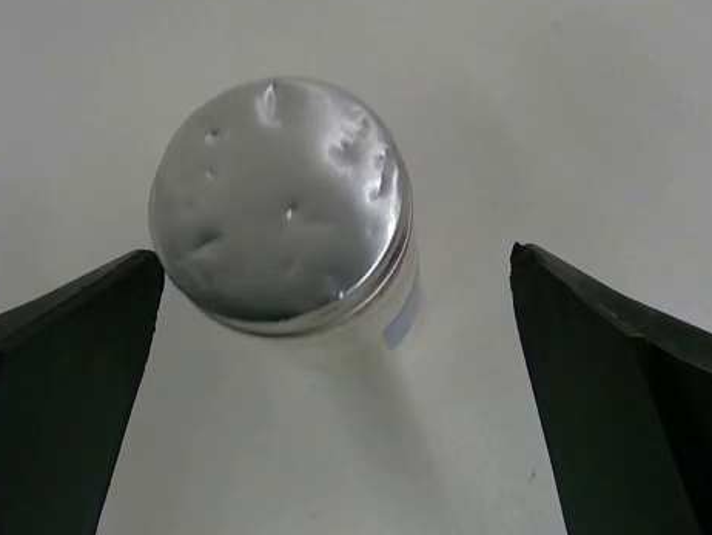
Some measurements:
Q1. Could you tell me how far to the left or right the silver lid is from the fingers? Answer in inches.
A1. left: 0.4

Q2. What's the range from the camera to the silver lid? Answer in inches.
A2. 5.1

